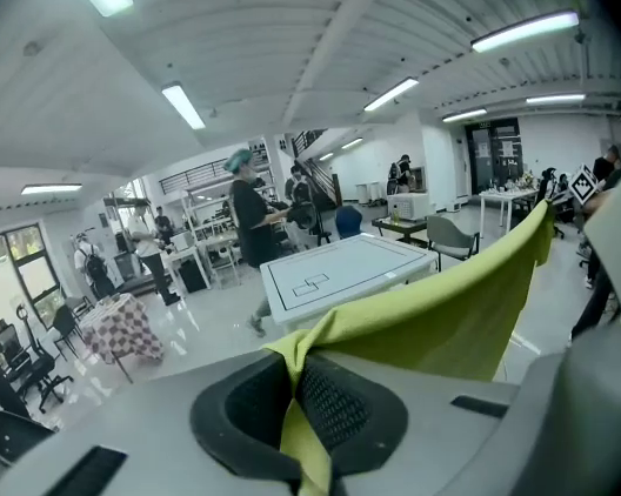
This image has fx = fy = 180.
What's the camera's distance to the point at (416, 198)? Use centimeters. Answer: Around 201.0 cm.
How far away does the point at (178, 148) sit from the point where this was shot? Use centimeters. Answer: Estimated at 341.6 cm.
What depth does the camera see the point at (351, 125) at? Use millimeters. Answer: Around 4711 mm.
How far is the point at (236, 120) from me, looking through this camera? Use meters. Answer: 3.364 m from the camera.
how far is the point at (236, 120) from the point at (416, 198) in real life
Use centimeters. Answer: I'd say 390.0 cm.
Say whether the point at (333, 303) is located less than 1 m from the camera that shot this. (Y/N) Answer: Y
